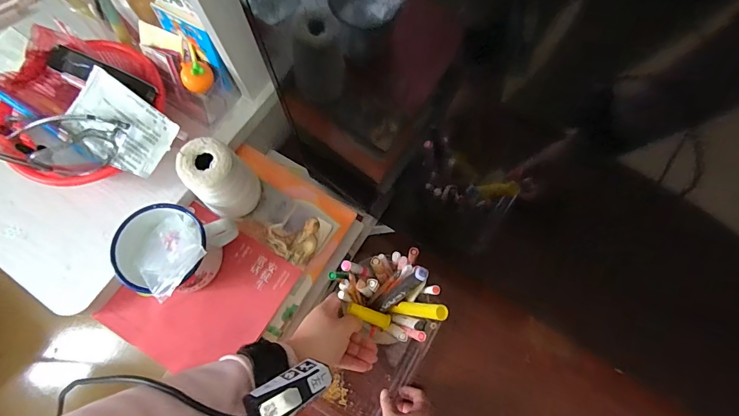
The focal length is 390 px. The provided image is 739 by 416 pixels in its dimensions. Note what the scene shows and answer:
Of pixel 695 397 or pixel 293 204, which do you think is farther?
pixel 695 397

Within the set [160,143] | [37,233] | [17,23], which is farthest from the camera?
[17,23]

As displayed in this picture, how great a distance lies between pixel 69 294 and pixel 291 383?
0.907 ft

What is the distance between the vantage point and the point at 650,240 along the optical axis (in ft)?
1.88

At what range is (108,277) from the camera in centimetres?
42.5

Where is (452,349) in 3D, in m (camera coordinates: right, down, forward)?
(0.126, 0.216, 0.600)

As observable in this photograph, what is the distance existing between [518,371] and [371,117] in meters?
0.42

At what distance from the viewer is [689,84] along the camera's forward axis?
48.2 centimetres

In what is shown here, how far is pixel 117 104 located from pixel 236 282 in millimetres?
223

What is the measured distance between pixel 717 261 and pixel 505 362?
1.117ft

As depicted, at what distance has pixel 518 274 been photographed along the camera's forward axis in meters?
0.59

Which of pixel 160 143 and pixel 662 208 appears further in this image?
pixel 662 208

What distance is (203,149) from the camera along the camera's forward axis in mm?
377

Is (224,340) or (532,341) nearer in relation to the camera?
(224,340)

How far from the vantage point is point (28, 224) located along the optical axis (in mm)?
445

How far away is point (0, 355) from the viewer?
108.3cm

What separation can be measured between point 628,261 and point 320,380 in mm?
498

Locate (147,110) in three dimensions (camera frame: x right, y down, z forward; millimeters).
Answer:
(-222, -98, 397)

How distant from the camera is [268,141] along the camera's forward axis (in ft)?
2.12

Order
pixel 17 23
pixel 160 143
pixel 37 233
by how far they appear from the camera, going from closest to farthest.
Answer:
pixel 160 143, pixel 37 233, pixel 17 23

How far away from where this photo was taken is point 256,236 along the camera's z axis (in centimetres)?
46.8

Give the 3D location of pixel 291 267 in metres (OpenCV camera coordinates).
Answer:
(-0.091, 0.069, 0.463)

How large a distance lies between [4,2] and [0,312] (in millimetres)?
960
